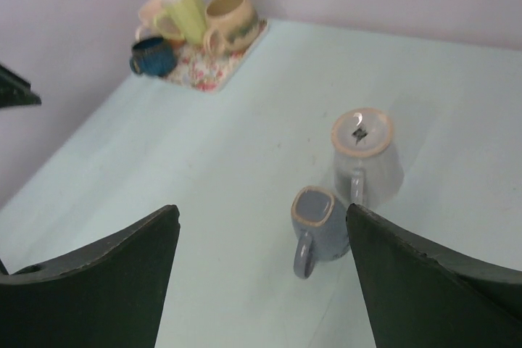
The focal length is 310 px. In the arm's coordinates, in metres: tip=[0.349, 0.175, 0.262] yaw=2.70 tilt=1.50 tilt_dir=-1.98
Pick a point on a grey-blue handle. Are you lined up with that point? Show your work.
Grey-blue handle: pixel (304, 257)
Going straight down, the gripper lands at: (337, 312)
Error right in the image: about -0.019 m
Error up in the image: about 0.044 m
Image right, in the arm's axes = (cos(yaw), sin(yaw)) = (cos(2.70), sin(2.70)) = (-0.904, 0.427)
Image up, in the arm's axes = (-sin(yaw), cos(yaw)) = (-0.427, -0.904)
Move = error right * image right + error up * image up = -0.019 * (-0.904, 0.427) + 0.044 * (-0.427, -0.904) = (-0.002, -0.048) m
Goal = tip + move = (0.349, 0.175) + (-0.002, -0.048) = (0.347, 0.127) m
Distance to move = sqrt((-0.002)^2 + (-0.048)^2) = 0.048 m
Lined up (within 0.02 m)? 0.048 >= 0.02, so no
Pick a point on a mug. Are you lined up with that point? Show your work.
Mug: pixel (317, 210)
Going straight down, the gripper lands at: (337, 312)
Error right in the image: about 0.004 m
Error up in the image: about 0.078 m
Image right, in the arm's axes = (cos(yaw), sin(yaw)) = (cos(2.70), sin(2.70)) = (-0.904, 0.427)
Image up, in the arm's axes = (-sin(yaw), cos(yaw)) = (-0.427, -0.904)
Move = error right * image right + error up * image up = 0.004 * (-0.904, 0.427) + 0.078 * (-0.427, -0.904) = (-0.037, -0.069) m
Goal = tip + move = (0.349, 0.175) + (-0.037, -0.069) = (0.312, 0.106) m
Distance to move = sqrt((-0.037)^2 + (-0.069)^2) = 0.078 m
Lined up (within 0.02 m)? 0.078 >= 0.02, so no
